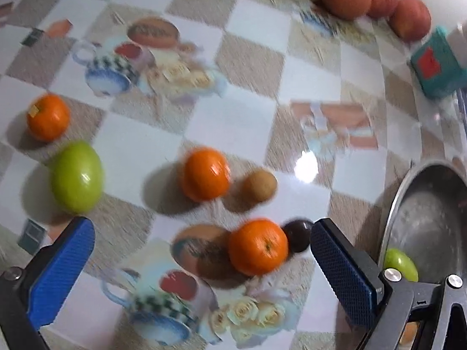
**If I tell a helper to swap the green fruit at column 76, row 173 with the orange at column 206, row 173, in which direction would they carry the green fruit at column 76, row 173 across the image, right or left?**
right

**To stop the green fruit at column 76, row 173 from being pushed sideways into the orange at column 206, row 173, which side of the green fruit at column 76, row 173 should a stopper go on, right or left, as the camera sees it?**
right

